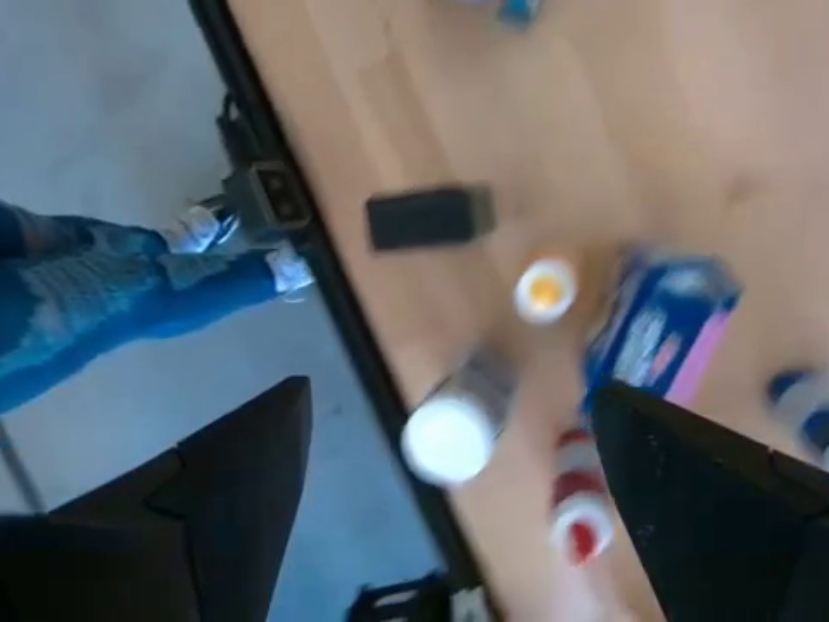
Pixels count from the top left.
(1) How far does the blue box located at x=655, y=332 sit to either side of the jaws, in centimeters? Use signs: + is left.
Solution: -9.0
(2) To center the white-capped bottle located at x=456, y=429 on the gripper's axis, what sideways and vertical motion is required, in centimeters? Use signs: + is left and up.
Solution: -1.5, -10.1
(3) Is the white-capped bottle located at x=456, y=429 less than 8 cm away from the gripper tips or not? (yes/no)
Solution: no
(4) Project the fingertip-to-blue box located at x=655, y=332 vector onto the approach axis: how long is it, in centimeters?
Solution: 11.1
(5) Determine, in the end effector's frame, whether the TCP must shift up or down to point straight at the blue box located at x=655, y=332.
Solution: down
